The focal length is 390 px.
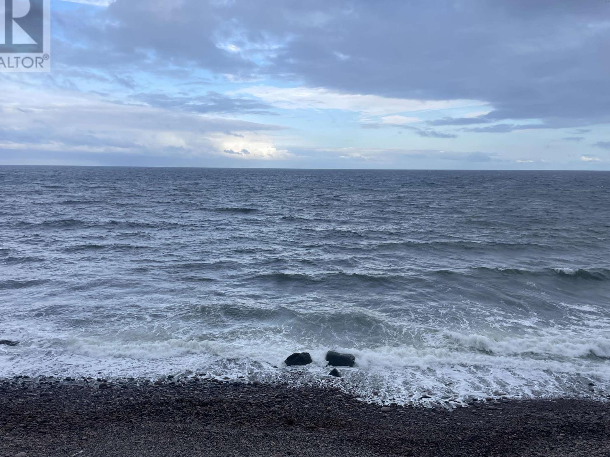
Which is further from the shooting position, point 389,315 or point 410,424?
point 389,315

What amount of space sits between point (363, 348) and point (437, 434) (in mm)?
4479

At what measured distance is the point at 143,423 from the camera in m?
8.52

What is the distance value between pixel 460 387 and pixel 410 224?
29176mm

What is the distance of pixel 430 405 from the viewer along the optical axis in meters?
9.42

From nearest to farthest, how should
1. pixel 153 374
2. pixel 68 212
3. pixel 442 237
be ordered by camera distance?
pixel 153 374 < pixel 442 237 < pixel 68 212

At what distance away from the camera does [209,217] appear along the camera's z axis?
136ft

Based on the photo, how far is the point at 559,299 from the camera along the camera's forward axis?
17674 millimetres

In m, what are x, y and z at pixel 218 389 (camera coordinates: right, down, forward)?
(-2.24, 4.19, 9.97)

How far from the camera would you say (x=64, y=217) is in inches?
1510

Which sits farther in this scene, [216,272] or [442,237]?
[442,237]

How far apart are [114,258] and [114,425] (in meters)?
16.8

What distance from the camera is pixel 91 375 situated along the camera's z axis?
10552mm

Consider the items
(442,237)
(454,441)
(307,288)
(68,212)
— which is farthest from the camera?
(68,212)

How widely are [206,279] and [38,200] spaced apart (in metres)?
46.5

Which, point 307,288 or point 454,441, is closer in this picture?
point 454,441

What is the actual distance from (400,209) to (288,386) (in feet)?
143

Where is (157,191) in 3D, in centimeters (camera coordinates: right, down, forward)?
(-2789, -687, 7260)

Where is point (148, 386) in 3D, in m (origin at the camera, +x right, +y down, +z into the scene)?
(-4.10, 4.15, 10.05)

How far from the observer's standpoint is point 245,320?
584 inches

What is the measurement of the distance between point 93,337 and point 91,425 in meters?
5.16

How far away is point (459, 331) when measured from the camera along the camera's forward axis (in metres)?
14.1

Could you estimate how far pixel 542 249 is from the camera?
89.6 feet
